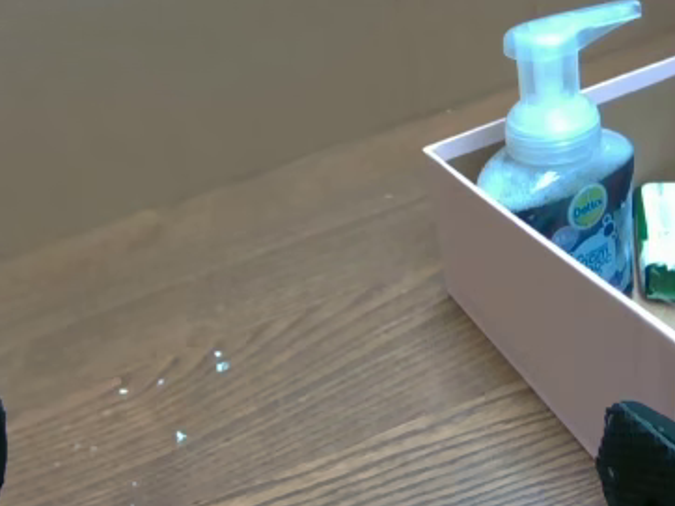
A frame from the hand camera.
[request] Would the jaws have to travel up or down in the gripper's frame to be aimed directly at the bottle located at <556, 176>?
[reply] down
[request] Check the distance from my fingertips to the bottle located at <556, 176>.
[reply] about 23.0 centimeters
